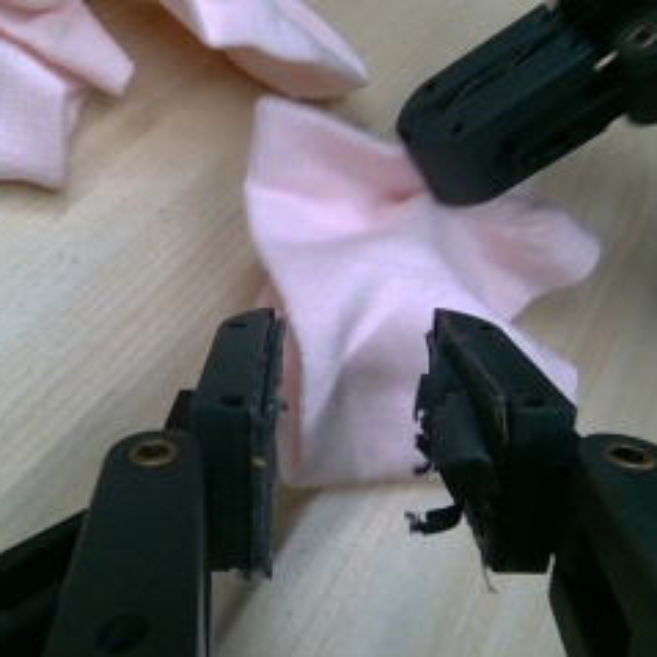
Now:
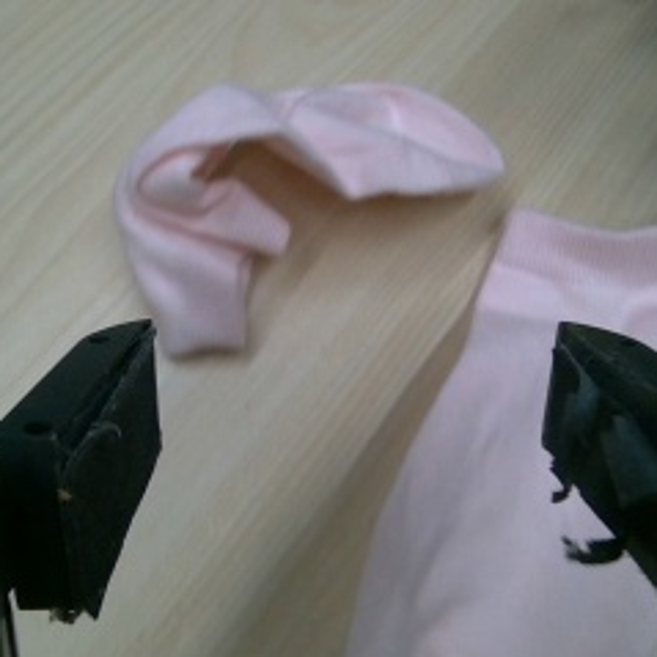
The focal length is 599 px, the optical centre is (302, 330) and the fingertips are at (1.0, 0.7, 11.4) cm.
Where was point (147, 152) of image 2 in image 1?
out of view
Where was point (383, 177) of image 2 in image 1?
[248, 30]
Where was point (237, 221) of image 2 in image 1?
[72, 37]
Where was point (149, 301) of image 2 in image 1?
out of view
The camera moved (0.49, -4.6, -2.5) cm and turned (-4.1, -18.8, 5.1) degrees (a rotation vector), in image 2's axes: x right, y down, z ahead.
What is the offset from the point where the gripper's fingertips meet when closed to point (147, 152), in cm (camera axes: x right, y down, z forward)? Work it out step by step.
Match in image 1: out of view, so can't triangulate
Depth ≈ 15.7 cm
Right of the camera = (x − centre x) × depth ÷ focal length = (147 − 302) × 15.7 ÷ 599 = -4.1 cm
Down from the camera = (y − centre y) × depth ÷ focal length = (152 − 330) × 15.7 ÷ 599 = -4.7 cm
Offset = (right, down, depth) − fingertips = (-4.1, -4.7, 15.7) − (1.0, 0.7, 11.4) = (-5.1, -5.4, 4.3) cm
Is that point where the fingertips would close? no
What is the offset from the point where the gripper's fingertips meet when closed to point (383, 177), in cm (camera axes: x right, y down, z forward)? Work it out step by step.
Match in image 1: (248, 30)
Lens distortion: small
With the camera's turn undone = (248, 30) rotated by (4.1, 18.8, -5.1) degrees = (419, -34)
Shift in y = -34 − 177 = -211 px
Pixels from centre = -34 − 330 = -364 px
Depth = (focal length × move down − pixels from centre × move ahead) ÷ shift = (599 × (-4.6) − (-364) × (-2.5)) ÷ (-211) = (-2755.4 − 910) ÷ (-211) = -3665.4 ÷ (-211) = 17.4 cm
Right of the camera = (x − centre x) × depth ÷ focal length = (383 − 302) × 17.4 ÷ 599 = 2.4 cm
Down from the camera = (y − centre y) × depth ÷ focal length = (177 − 330) × 17.4 ÷ 599 = -4.4 cm
Offset = (right, down, depth) − fingertips = (2.4, -4.4, 17.4) − (1.0, 0.7, 11.4) = (1.4, -5.1, 6.0) cm
Is that point where the fingertips would close? no
